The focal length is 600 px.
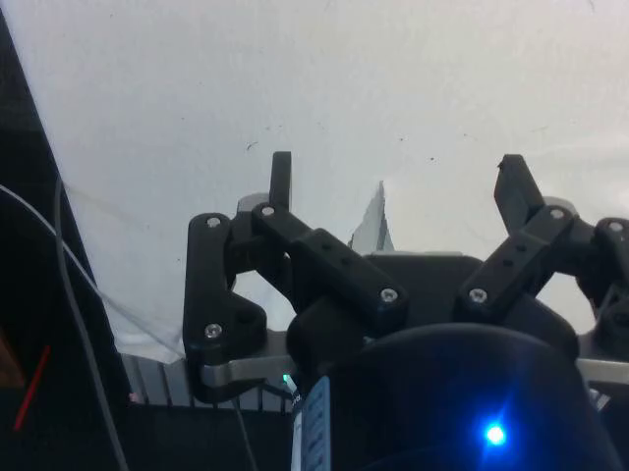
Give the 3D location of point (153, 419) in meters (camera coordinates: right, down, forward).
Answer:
(-0.304, 0.324, 1.121)

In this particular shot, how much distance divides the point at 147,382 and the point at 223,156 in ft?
1.74

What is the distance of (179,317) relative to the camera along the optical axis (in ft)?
2.91

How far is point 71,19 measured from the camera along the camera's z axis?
565mm

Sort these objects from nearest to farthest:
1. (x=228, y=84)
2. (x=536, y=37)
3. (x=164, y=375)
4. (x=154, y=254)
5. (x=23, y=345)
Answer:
1. (x=536, y=37)
2. (x=228, y=84)
3. (x=154, y=254)
4. (x=164, y=375)
5. (x=23, y=345)

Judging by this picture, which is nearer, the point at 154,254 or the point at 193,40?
the point at 193,40

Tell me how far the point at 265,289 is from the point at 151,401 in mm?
403

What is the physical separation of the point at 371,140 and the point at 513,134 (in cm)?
14.8

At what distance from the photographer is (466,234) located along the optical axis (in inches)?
28.98

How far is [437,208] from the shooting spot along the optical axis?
2.323ft

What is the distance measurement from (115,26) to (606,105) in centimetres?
48.4

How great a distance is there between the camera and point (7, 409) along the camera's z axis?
1.59 m

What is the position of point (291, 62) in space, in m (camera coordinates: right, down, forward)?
(-0.025, -0.179, 0.582)

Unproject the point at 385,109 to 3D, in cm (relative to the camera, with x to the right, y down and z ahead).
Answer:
(7.1, -14.1, 61.4)

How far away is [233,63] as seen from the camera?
587 millimetres

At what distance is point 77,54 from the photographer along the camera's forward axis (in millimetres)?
590

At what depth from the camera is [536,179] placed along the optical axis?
671mm

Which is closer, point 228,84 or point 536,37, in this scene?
point 536,37

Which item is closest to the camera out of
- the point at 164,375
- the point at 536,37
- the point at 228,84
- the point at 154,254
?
the point at 536,37

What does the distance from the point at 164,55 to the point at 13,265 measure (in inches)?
47.80

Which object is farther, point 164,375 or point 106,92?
point 164,375

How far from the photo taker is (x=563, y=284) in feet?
2.59

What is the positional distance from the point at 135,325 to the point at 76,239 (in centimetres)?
18.2
